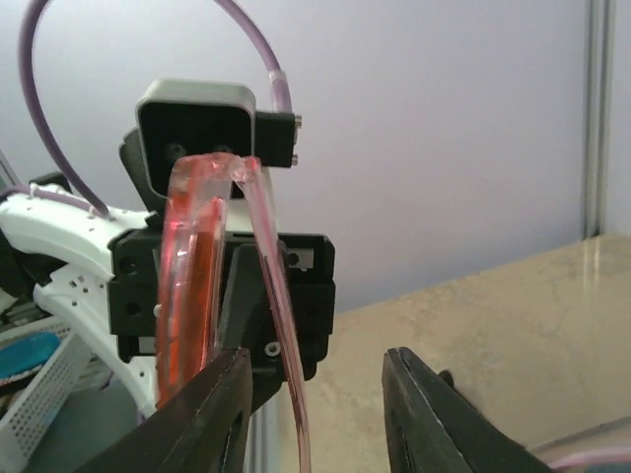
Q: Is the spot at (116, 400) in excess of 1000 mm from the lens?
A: No
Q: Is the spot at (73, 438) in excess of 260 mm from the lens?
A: Yes
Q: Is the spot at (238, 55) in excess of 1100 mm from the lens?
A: No
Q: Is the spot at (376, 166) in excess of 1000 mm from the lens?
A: No
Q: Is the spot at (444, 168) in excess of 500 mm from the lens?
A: Yes
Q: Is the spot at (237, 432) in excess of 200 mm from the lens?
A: No
